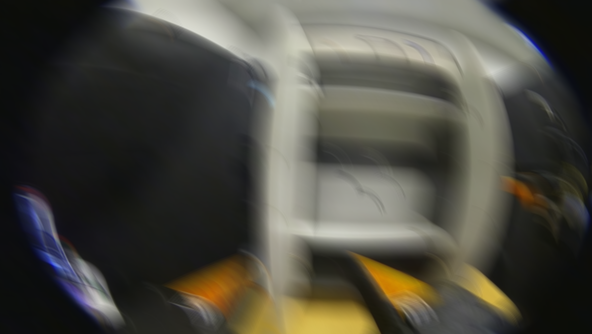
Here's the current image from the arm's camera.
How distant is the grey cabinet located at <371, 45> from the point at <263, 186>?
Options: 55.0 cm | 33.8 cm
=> 55.0 cm
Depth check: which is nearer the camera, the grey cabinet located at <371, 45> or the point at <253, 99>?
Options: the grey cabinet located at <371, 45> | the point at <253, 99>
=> the grey cabinet located at <371, 45>
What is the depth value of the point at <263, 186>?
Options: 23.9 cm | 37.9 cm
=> 23.9 cm
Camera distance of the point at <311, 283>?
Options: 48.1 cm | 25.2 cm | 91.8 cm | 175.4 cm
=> 48.1 cm
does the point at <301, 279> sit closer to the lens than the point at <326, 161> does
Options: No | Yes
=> Yes
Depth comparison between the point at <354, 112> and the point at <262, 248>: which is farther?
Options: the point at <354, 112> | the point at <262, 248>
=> the point at <354, 112>
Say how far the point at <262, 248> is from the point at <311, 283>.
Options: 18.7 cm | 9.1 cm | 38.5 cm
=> 38.5 cm
